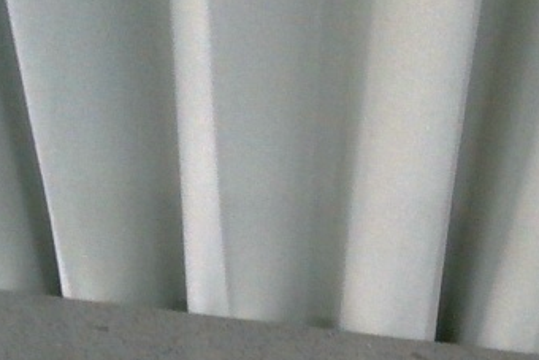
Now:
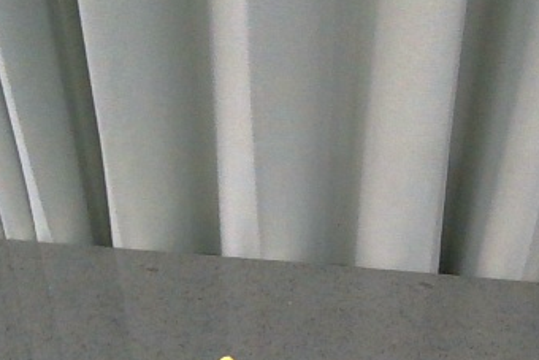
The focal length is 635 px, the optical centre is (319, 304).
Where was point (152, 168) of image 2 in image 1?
[106, 211]
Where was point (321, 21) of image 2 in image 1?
[301, 48]
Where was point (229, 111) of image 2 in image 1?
[192, 150]
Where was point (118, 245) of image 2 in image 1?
[67, 294]
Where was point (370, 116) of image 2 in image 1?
[358, 160]
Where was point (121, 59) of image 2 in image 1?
[64, 86]
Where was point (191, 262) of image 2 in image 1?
[148, 320]
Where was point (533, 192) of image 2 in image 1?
out of view
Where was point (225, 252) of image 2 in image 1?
[190, 307]
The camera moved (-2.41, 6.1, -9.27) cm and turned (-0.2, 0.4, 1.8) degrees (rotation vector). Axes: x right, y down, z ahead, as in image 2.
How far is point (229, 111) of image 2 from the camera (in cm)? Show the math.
In image 1: (192, 150)
Lens distortion: small
Corrected for the turn = (192, 150) rotated by (0.2, -0.4, -1.8) degrees = (182, 152)
Shift in x = 182 - 229 = -47 px
Pixels from centre = 182 - 319 = -137 px
Depth = (focal length · move right - pixels from centre · move ahead) / shift = (635 · (-2.41) - (-137) · (-9.27)) / (-47) = (-1530.35 - 1269.99) / (-47) = -2800.34 / (-47) = 59.6 cm
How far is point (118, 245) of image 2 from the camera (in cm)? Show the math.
In image 1: (67, 294)
Lens distortion: small
Corrected for the turn = (67, 294) rotated by (0.2, -0.4, -1.8) degrees = (62, 300)
Shift in x = 62 - 118 = -56 px
Pixels from centre = 62 - 319 = -257 px
Depth = (focal length · move right - pixels from centre · move ahead) / shift = (635 · (-2.41) - (-257) · (-9.27)) / (-56) = (-1530.35 - 2382.39) / (-56) = -3912.74 / (-56) = 69.9 cm
